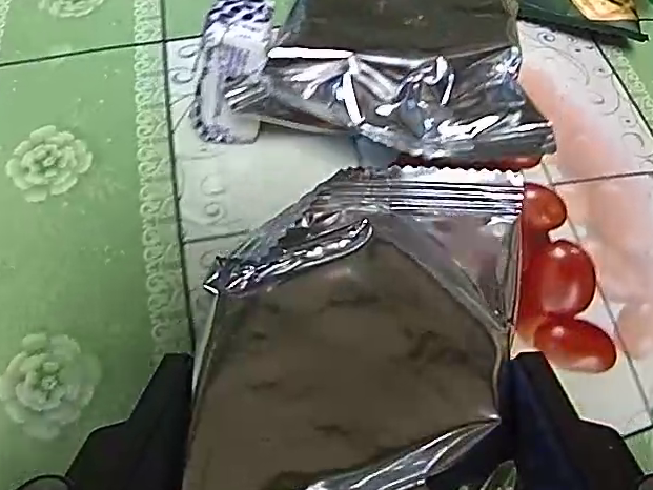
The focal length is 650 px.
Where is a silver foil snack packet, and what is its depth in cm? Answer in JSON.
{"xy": [345, 462], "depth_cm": 9.1}
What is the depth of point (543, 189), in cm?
16.5
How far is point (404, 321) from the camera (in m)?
0.105
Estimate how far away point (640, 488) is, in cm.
7.2
